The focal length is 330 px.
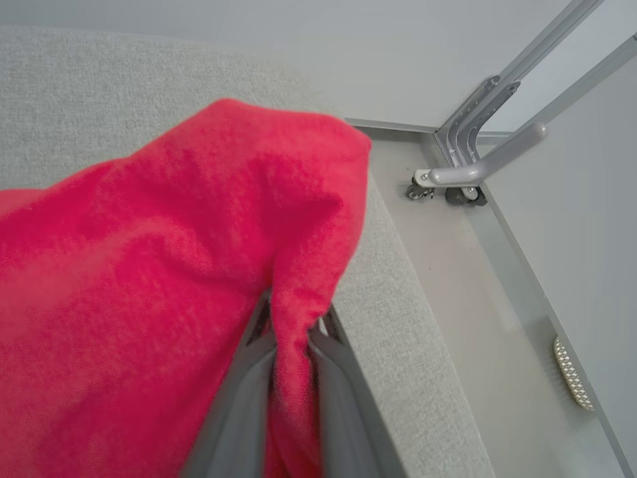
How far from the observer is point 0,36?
0.180 metres

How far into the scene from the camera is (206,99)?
0.228 metres

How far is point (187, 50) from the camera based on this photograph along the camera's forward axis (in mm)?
246

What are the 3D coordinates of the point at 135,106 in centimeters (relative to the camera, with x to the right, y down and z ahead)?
(-11.8, -8.5, 19.8)

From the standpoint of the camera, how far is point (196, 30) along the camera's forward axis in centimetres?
45.0

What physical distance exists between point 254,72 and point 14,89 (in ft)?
0.551

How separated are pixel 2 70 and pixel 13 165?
75mm

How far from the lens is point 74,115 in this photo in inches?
6.92

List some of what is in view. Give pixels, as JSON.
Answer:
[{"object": "red garment", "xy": [97, 278]}, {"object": "smooth floor", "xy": [461, 285]}, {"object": "small caster", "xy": [417, 192]}]

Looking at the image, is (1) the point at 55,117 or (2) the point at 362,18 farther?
(2) the point at 362,18

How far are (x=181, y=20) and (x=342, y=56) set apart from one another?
0.279 m

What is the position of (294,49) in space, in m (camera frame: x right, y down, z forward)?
(-0.041, -0.315, 0.535)

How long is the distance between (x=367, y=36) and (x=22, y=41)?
509 mm

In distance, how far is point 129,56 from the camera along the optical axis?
0.713 feet

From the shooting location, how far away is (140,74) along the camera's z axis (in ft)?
0.698

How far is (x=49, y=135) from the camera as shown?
163mm
